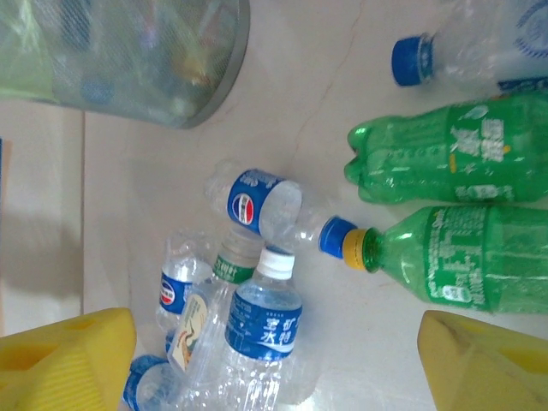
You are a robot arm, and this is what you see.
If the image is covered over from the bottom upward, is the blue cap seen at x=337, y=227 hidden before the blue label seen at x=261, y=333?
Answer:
no
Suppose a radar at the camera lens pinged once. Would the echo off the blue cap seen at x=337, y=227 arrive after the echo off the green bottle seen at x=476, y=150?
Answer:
yes
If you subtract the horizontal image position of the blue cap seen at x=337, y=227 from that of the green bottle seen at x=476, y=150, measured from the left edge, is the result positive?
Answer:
yes
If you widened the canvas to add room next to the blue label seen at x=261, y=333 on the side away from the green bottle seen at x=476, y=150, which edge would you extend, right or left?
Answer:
left
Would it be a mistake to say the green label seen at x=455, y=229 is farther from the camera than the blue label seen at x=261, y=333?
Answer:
yes
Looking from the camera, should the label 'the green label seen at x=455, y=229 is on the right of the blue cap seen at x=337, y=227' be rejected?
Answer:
no
